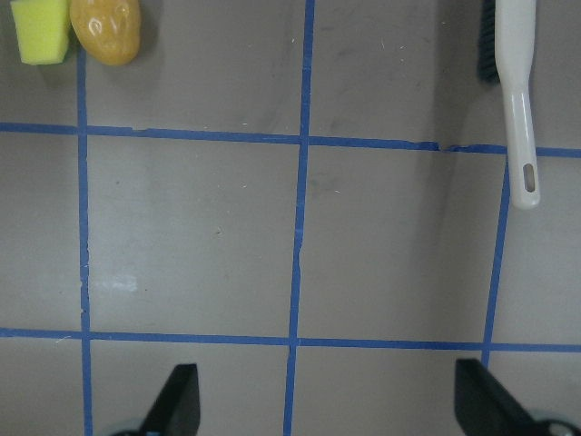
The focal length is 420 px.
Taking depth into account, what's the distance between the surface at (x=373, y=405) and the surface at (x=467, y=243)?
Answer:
Looks like 0.23 m.
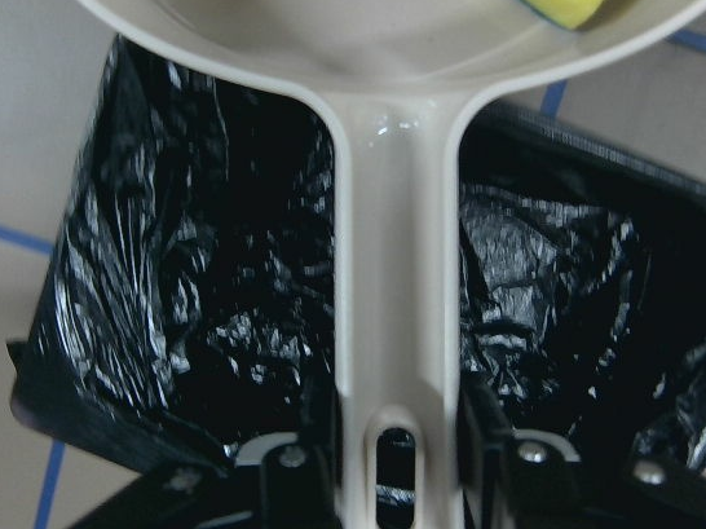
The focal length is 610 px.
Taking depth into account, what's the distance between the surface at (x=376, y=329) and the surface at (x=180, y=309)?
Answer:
Looks like 0.19 m.
